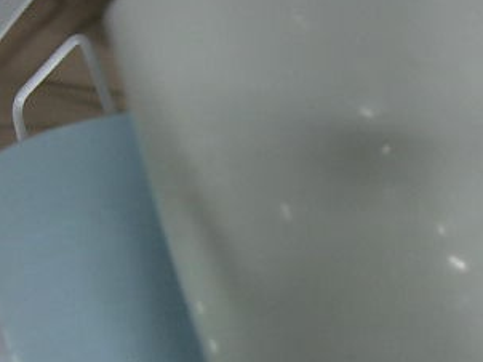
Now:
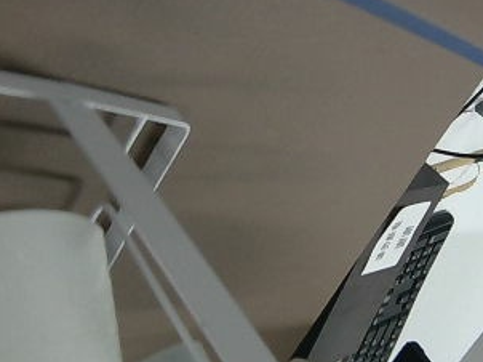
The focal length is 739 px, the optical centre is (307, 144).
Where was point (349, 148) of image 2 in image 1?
out of view
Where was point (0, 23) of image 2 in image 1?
out of view
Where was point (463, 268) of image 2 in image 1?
out of view
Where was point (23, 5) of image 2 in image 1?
out of view
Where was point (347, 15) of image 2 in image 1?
out of view
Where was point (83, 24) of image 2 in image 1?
out of view
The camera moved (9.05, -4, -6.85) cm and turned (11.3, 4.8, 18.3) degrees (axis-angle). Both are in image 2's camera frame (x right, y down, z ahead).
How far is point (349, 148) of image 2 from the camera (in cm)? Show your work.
Match in image 1: out of view, so can't triangulate
Estimated depth ≈ 47.0 cm
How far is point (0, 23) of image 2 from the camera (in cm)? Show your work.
Match in image 1: out of view, so can't triangulate
Estimated depth ≈ 27.8 cm
